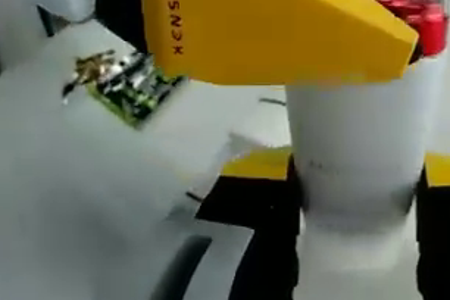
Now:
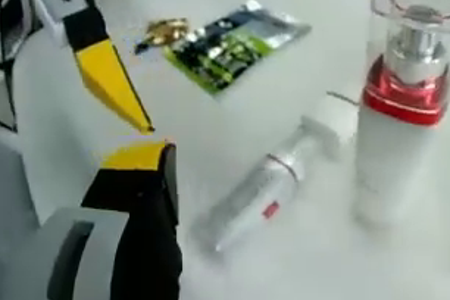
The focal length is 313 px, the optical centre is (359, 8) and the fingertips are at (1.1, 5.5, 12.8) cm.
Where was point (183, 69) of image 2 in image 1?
[106, 104]
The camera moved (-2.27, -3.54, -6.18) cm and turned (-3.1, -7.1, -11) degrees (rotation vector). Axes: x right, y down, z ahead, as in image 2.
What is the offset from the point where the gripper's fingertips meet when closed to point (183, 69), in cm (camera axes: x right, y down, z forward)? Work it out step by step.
Same point in image 1: (106, 104)
Lens distortion: large, but it has little effect on this depth
Without the rotation = (106, 104) rotated by (3.1, 7.1, 11) degrees = (156, 37)
Parallax in y = 37 - 69 = -32 px
Pixels from centre = 37 - 8 = 29 px
Depth = (focal length × move down - pixels from centre × move ahead) / parallax = (313 × (-3.54) - 29 × (-6.18)) / (-32) = (-1108.02 - (-179.22)) / (-32) = -928.8 / (-32) = 29.0 cm
Right of the camera ≈ -18.8 cm
Down from the camera ≈ 6.5 cm
Offset = (right, down, depth) - fingertips = (-18.8, 6.5, 29.0) - (1.1, 5.5, 12.8) = (-19.9, 1.0, 16.2) cm
Would the fingertips close on that exact spot? no
